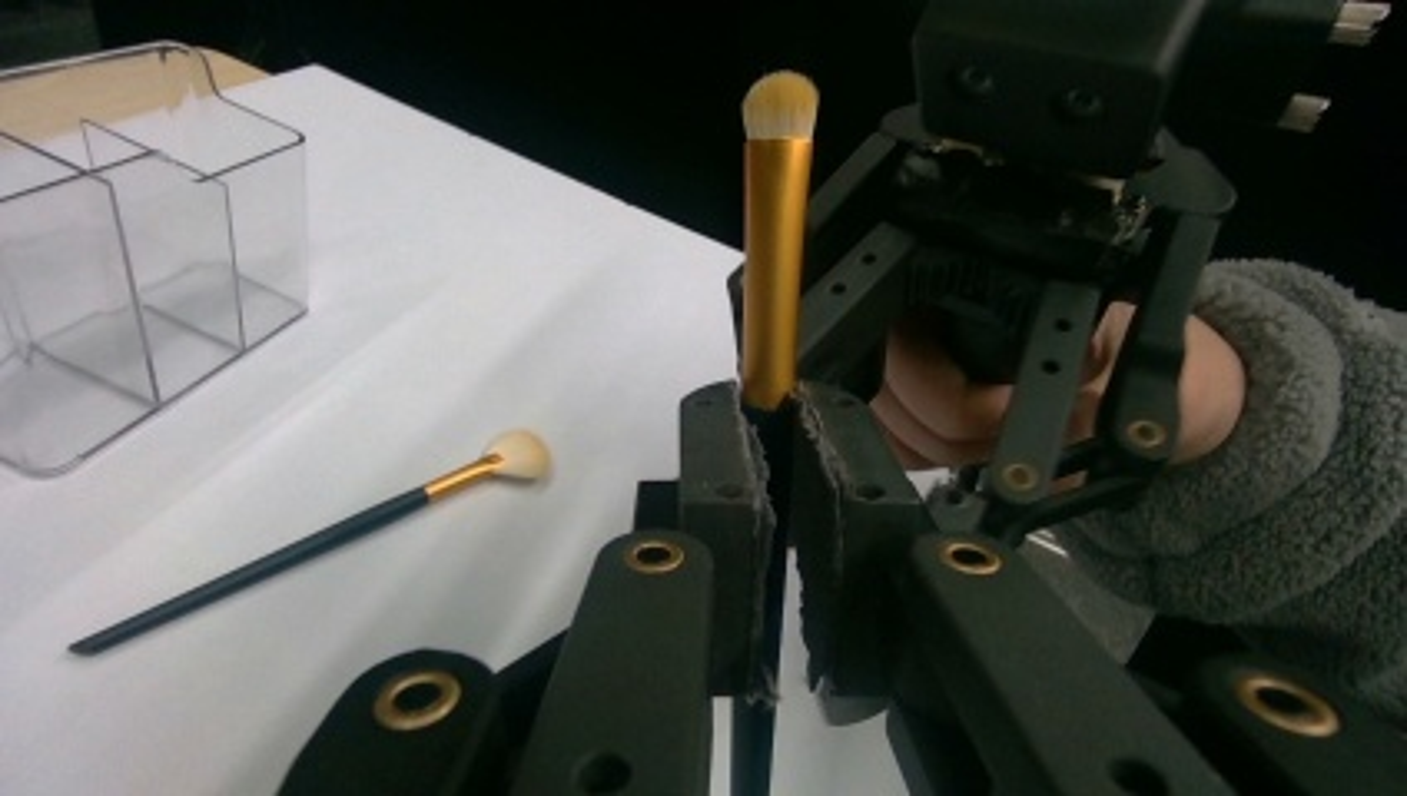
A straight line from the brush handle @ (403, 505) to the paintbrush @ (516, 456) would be 5.0 cm long.
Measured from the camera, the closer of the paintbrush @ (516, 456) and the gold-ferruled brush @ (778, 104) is the gold-ferruled brush.
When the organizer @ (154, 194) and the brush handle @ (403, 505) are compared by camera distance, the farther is the brush handle.
